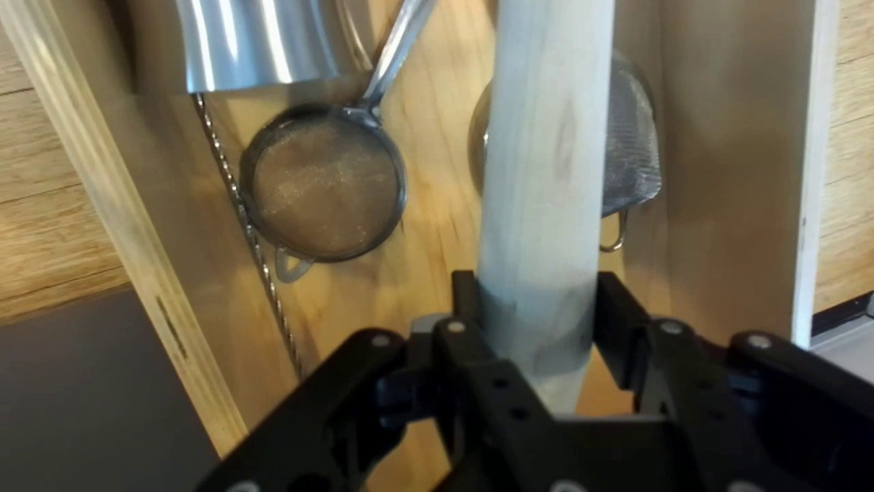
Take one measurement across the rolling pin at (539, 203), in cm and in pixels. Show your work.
Real span ≈ 3.6 cm
Edges: (482, 199), (601, 208)
Span in the image = √((601 - 482)² + (208 - 199)²) = 119 px
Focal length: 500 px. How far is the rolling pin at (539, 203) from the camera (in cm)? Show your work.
Depth = focal length × real span / span in the image = 500 × 3.6 / 119 = 15.1 cm
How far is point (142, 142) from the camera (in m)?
0.155
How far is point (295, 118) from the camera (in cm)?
22.4
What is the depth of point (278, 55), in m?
0.159
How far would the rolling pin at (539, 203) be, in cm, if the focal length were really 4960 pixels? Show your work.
Depth = focal length × real span / span in the image = 4960 × 3.6 / 119 = 150.1 cm
